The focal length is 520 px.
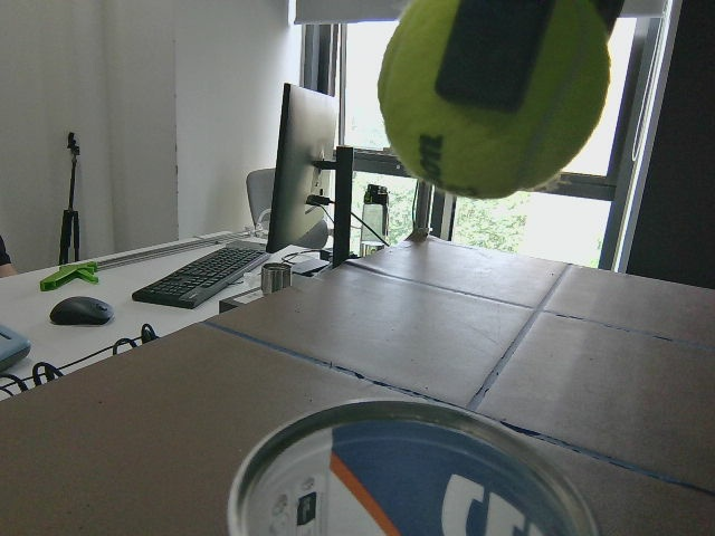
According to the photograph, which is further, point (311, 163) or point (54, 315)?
point (311, 163)

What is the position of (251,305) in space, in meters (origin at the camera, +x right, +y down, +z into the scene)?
(-0.169, 0.055, 0.830)

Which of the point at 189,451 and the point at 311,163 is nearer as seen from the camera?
the point at 189,451

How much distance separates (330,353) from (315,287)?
0.903 feet

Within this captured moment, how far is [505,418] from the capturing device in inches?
22.16

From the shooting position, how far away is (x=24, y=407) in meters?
0.51

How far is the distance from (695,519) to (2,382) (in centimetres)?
85.1

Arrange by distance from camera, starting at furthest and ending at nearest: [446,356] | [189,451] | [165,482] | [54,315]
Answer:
[54,315]
[446,356]
[189,451]
[165,482]

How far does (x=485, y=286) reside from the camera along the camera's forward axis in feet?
3.36

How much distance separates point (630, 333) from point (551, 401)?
321 mm

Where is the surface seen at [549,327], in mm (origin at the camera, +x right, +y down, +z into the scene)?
(306, 91, 832)

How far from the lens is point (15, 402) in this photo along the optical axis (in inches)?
20.37

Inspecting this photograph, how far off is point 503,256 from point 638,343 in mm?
513

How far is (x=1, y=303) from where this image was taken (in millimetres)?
1015

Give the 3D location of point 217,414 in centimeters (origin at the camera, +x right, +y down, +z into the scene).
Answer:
(-14.2, 14.6, 52.6)

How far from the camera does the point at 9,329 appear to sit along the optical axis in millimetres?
830

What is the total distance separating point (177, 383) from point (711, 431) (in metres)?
0.59

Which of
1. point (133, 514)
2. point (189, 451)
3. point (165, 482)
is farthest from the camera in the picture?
point (189, 451)

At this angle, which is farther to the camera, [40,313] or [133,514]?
[40,313]

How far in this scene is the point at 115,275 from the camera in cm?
122.9

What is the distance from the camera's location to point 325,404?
0.56m

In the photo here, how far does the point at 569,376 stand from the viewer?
2.196 feet

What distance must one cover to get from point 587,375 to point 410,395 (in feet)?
0.83
